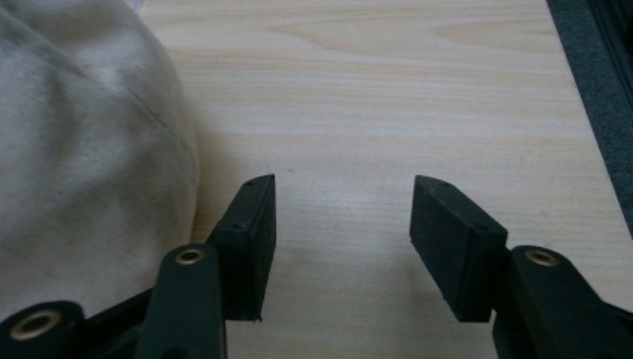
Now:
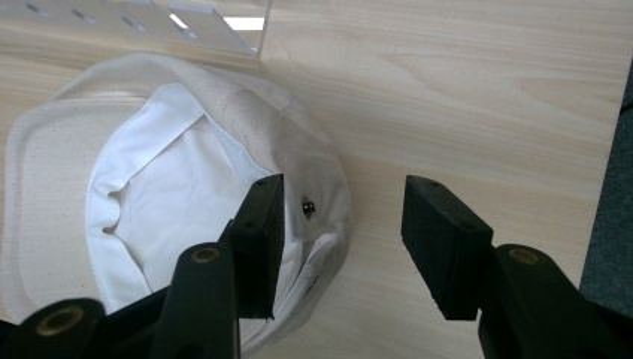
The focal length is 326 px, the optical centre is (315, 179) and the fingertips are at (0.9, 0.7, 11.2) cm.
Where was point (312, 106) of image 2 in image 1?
[185, 86]
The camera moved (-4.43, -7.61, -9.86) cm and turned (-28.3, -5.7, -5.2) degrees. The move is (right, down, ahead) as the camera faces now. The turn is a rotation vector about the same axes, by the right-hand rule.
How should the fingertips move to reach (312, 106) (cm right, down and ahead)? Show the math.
In image 1: (185, 86)
Lens distortion: small
With the camera's turn undone = (185, 86) rotated by (28.3, 5.7, 5.2) degrees = (205, -144)
Disparity in y = -144 - 106 = -250 px
Pixels from centre = -144 - 179 = -323 px
Depth = (focal length * move down - pixels from centre * move ahead) / disparity = (326 * (-7.61) - (-323) * (-9.86)) / (-250) = (-2480.86 - 3184.78) / (-250) = -5665.64 / (-250) = 22.7 cm
Right of the camera = (x - centre x) * depth / focal length = (312 - 315) * 22.7 / 326 = -0.2 cm
Down from the camera = (y - centre y) * depth / focal length = (106 - 179) * 22.7 / 326 = -5.1 cm
From the fingertips = (right, down, depth) - fingertips = (-0.2, -5.1, 22.7) - (0.9, 0.7, 11.2) = (-1.1, -5.8, 11.5) cm
Would the fingertips close on that exact spot? no
